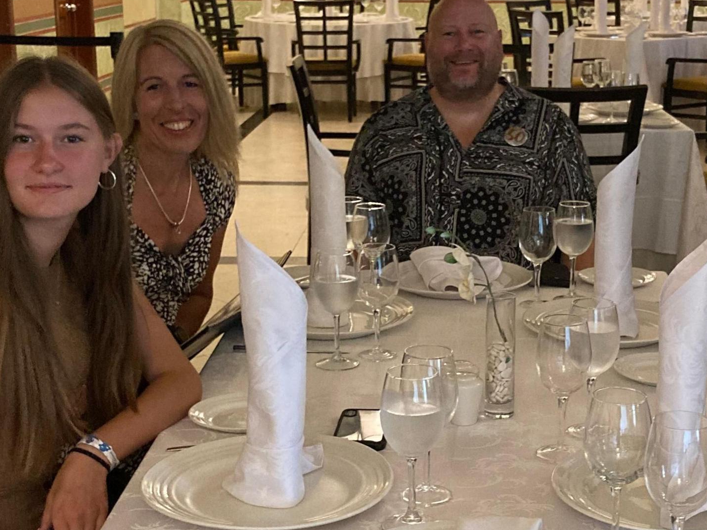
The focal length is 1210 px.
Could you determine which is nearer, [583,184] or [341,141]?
[583,184]

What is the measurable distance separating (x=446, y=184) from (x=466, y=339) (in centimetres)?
122

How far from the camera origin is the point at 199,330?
107 inches

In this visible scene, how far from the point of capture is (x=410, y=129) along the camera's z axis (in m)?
3.31

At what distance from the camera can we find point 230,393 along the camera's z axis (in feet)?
6.17

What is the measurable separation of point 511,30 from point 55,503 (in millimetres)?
7814

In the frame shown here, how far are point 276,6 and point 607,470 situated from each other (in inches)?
362

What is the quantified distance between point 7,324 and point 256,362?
1.47 ft

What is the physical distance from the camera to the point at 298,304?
1.50 metres

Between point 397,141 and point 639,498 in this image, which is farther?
point 397,141

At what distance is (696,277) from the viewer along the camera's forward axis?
1461 mm

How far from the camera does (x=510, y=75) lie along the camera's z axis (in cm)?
485

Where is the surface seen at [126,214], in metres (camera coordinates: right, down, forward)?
(-0.37, -0.08, 2.04)

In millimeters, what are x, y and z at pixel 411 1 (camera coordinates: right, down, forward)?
(526, -2404, 11025)

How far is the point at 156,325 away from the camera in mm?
2055

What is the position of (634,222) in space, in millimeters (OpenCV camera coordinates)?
(1108, -167, 4705)

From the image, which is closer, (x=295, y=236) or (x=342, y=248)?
(x=342, y=248)

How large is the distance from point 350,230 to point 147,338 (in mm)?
457

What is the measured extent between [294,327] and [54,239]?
60cm

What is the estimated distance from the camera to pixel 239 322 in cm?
221

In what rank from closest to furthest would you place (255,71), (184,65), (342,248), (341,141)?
(342,248) → (184,65) → (341,141) → (255,71)

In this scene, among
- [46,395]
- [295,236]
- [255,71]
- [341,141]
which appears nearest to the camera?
[46,395]

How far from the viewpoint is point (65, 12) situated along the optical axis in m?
8.71
